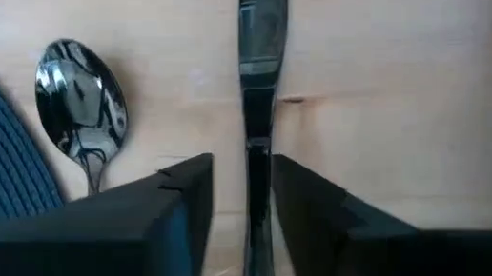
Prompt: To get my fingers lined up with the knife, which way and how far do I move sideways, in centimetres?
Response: Probably 0.7 centimeters right.

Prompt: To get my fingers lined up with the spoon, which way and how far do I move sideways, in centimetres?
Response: Probably 6.5 centimeters left.

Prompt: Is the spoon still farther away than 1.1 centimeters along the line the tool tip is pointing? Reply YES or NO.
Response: YES

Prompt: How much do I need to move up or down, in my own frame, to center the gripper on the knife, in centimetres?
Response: A correction of 3.4 centimeters up.

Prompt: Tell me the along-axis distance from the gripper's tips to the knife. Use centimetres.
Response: Around 2.7 centimeters forward.

